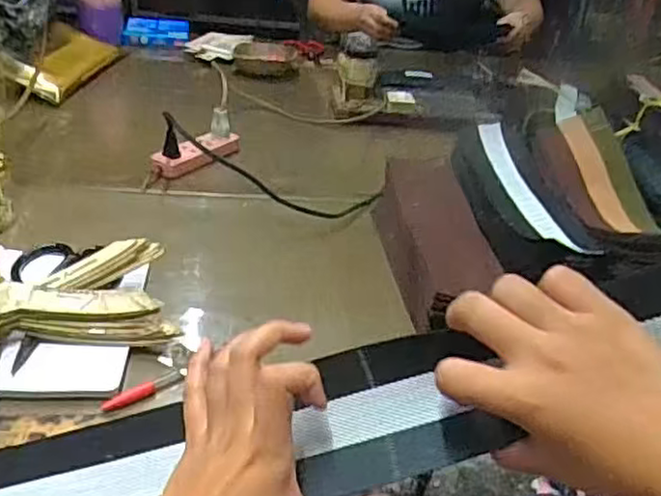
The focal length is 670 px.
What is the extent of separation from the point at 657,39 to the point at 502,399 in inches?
87.89

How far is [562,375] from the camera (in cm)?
29.5

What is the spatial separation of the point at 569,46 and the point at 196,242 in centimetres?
181.2

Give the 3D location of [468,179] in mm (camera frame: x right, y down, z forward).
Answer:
(160, -79, 783)

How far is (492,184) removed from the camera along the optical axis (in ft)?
2.45

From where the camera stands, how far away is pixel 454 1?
1.74 m

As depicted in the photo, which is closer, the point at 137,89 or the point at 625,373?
the point at 625,373

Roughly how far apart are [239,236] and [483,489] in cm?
40.4

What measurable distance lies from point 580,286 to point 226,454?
0.19m

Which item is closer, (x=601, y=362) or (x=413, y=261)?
(x=601, y=362)

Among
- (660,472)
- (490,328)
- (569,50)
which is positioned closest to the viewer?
(660,472)

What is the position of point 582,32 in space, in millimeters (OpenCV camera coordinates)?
(808, -692, 2162)

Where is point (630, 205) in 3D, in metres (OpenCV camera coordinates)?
(0.320, -0.046, 0.720)

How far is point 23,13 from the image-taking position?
1.29 metres

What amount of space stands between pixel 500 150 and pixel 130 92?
958 mm

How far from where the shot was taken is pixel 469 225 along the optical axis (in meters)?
0.74

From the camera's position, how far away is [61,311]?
578 mm

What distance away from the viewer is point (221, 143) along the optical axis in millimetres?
1000

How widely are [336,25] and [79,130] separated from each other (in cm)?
63.0

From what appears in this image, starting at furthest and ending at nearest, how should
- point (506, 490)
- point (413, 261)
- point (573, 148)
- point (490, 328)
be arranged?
point (573, 148)
point (413, 261)
point (506, 490)
point (490, 328)

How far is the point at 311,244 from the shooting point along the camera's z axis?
760mm

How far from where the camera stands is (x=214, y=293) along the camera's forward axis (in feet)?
2.29
